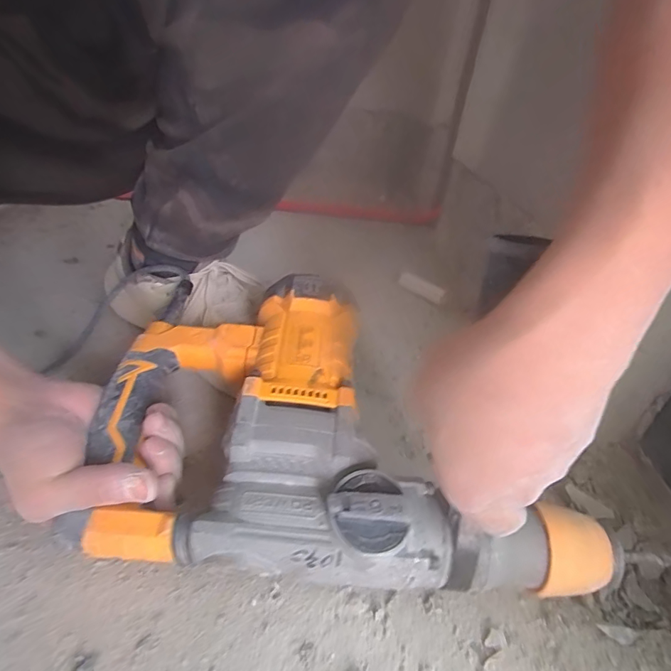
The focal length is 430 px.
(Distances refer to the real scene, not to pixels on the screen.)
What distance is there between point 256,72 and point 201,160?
7.9 centimetres

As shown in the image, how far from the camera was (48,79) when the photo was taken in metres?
0.293

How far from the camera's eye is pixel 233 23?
0.771 ft

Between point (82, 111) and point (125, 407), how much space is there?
0.717ft

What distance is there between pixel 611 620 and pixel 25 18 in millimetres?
559

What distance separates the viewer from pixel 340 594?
0.304 metres

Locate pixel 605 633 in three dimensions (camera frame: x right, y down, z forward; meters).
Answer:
(0.187, 0.206, 0.300)

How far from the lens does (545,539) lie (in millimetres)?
278

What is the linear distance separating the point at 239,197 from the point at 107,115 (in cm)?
11.2

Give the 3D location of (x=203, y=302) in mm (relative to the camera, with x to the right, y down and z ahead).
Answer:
(-130, -33, 429)

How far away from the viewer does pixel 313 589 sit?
0.304 m

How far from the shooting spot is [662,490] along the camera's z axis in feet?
1.232

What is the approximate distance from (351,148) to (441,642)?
3.196ft

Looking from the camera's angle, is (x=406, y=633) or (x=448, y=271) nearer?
(x=406, y=633)

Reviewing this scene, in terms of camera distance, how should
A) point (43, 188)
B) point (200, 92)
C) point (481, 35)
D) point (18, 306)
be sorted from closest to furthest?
point (200, 92) → point (43, 188) → point (18, 306) → point (481, 35)

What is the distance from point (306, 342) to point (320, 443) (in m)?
0.085

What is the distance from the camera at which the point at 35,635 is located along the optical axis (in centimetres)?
26.3

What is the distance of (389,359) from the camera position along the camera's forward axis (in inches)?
20.55

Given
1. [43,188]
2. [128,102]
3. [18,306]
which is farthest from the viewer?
[18,306]

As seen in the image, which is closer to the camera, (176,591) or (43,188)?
(176,591)

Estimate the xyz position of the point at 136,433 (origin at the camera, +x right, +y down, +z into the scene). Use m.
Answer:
(-0.140, 0.069, 0.304)

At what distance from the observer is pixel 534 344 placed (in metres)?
0.162
